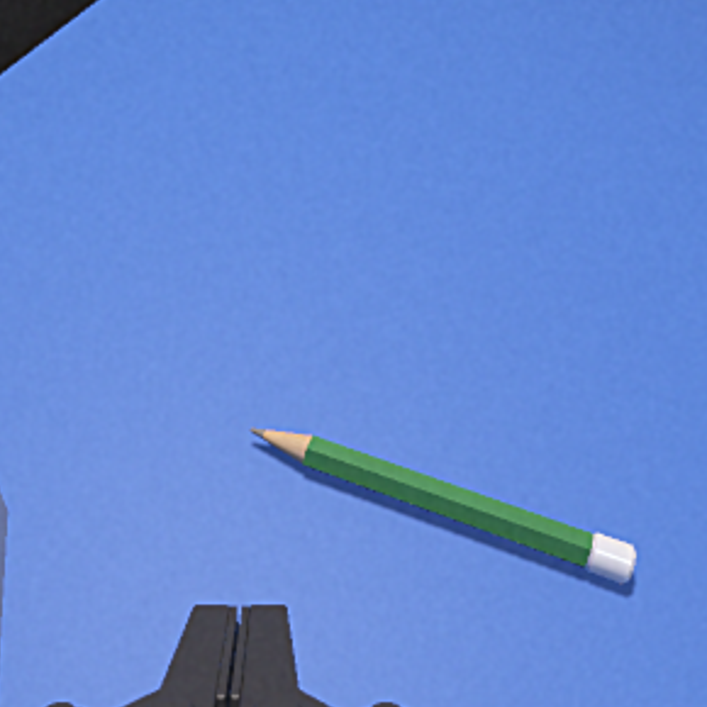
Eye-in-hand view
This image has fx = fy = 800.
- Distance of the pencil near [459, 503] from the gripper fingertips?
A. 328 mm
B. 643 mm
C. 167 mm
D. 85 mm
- D. 85 mm
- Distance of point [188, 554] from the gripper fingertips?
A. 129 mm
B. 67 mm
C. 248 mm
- B. 67 mm
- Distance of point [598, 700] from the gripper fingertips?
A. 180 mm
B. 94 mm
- B. 94 mm
